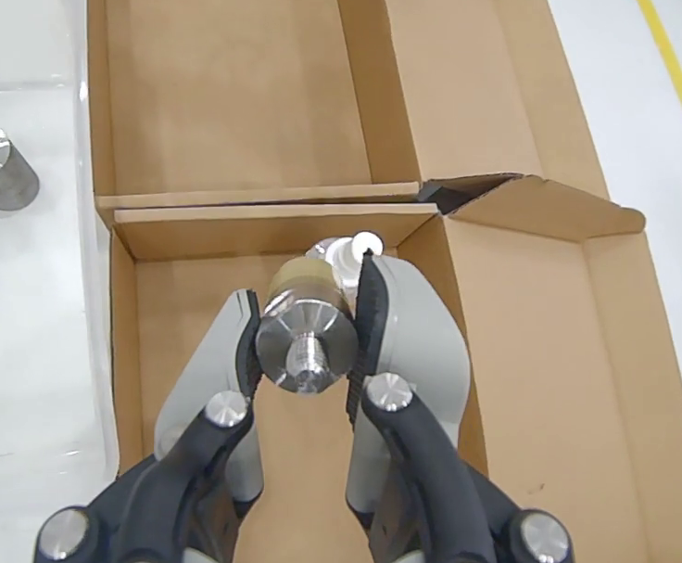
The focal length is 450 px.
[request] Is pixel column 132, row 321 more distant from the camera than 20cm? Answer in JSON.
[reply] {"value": true}
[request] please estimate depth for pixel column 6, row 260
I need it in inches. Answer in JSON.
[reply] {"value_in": 11.4}
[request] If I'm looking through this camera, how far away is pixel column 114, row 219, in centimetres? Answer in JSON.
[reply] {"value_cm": 25.0}
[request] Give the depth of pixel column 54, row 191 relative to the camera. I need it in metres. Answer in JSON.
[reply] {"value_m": 0.307}
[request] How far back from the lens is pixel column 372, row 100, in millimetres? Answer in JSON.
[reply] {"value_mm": 366}
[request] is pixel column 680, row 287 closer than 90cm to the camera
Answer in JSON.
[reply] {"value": false}
